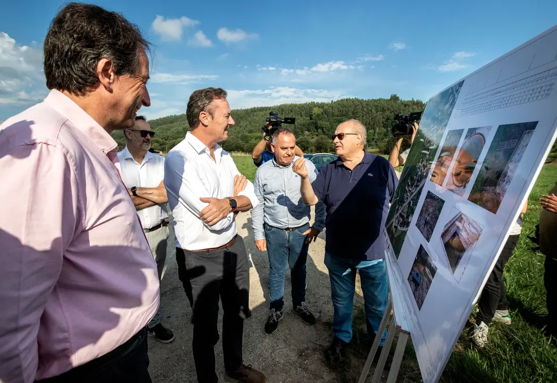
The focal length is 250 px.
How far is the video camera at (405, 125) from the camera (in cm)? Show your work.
Edges: (393, 118), (420, 118)
Actual size ≈ 29.5 cm
Apparent size = 420 − 393 = 27 px
Depth = focal length × actual size ÷ apparent size = 250 × 29.5 ÷ 27 = 273.1 cm
